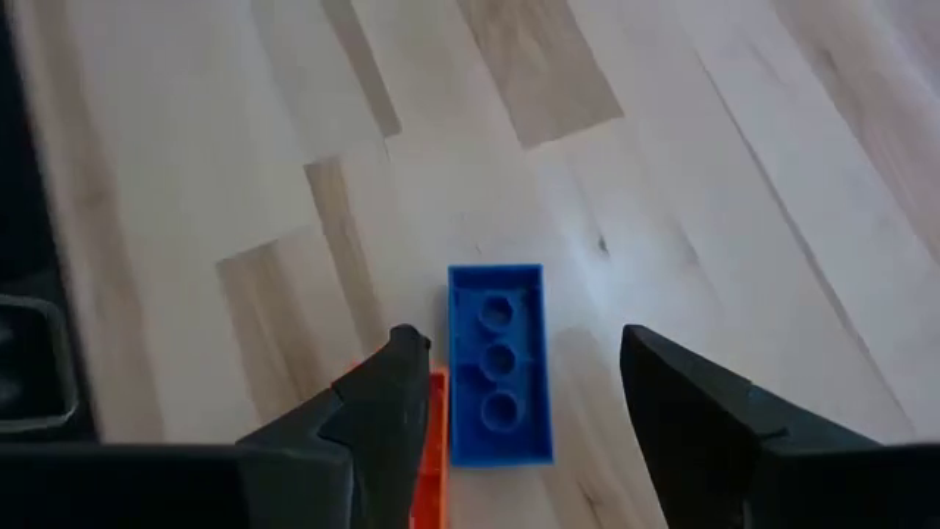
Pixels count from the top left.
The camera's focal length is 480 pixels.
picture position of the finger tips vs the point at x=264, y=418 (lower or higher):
Higher
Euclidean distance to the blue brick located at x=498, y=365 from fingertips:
2.0 inches
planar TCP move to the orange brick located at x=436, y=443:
Left 0.9 inches; down 2.0 inches
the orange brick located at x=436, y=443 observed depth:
6.1 inches
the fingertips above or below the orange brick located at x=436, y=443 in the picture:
Above
